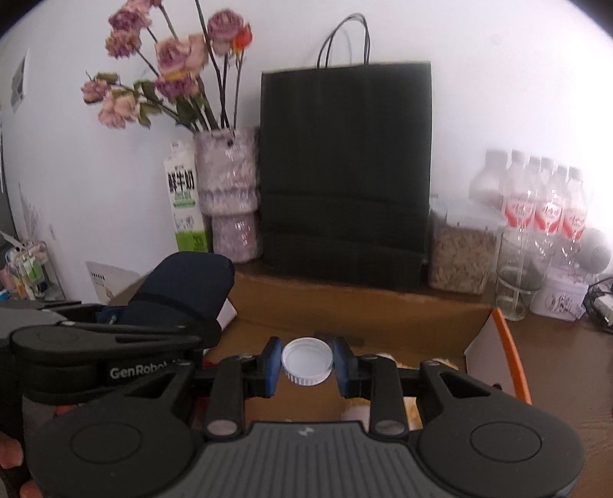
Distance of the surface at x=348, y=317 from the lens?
302 mm
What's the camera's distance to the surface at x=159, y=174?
627 mm
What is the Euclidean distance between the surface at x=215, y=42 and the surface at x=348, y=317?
398 mm
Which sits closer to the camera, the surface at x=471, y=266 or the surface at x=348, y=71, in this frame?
the surface at x=348, y=71
